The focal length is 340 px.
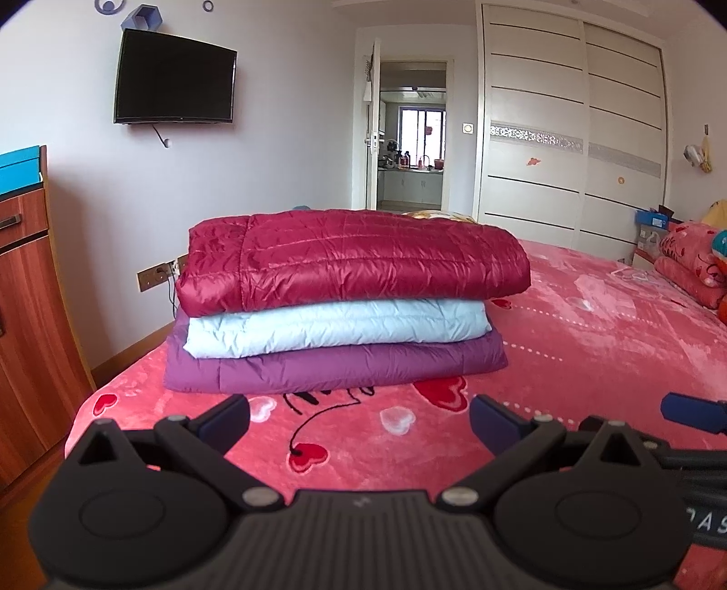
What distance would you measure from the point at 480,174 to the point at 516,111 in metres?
0.61

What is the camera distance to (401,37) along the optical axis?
2.36 m

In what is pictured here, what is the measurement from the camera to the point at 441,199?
313.1 cm

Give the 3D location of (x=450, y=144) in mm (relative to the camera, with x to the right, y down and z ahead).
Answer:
(782, -1555, 2667)

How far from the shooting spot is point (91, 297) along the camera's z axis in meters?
0.99

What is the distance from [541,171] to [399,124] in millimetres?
1663

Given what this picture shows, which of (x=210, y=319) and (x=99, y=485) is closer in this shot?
(x=99, y=485)

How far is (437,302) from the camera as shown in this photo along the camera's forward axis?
1.453 feet

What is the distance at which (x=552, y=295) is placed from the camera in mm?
784

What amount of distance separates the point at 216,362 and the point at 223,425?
0.32 metres

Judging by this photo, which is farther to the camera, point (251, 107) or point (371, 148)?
point (371, 148)

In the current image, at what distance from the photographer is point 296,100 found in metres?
1.98

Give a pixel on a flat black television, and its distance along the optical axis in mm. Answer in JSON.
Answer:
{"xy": [175, 77], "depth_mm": 990}

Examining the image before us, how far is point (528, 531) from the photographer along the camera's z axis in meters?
0.05

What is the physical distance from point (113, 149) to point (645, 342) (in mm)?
1784

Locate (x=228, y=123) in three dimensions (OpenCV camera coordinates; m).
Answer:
(-0.670, -0.983, 1.407)

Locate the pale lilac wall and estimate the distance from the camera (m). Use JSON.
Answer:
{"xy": [281, 136], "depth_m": 1.943}

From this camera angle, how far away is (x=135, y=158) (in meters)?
1.04

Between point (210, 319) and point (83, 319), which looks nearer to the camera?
point (210, 319)
